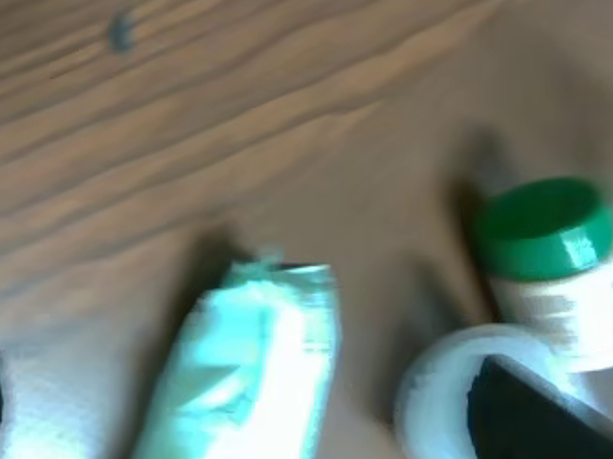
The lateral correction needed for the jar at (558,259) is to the right.
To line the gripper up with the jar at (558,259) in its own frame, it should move 15.9 cm to the right and 9.1 cm down.
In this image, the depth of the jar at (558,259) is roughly 28.7 cm.
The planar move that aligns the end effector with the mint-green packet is 0.2 cm to the right and 9.6 cm down.
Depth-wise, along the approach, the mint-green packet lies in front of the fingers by 8.1 cm.
